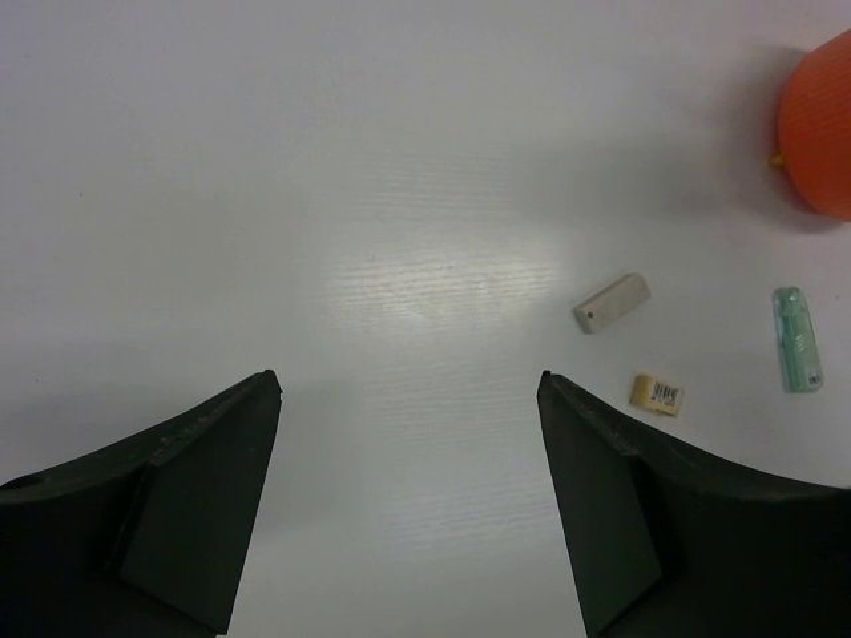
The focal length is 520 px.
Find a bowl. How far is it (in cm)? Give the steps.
Position in the image: (818, 126)
Edge pixels: (809, 53), (809, 208)
Size in pixels = 208 - 53 = 155 px
Physical size ≈ 11.4 cm
Depth = focal length · physical size / size in pixels = 520 · 11.4 / 155 = 38.2 cm
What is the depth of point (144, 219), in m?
0.286
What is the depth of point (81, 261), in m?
0.276
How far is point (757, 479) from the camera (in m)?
0.074
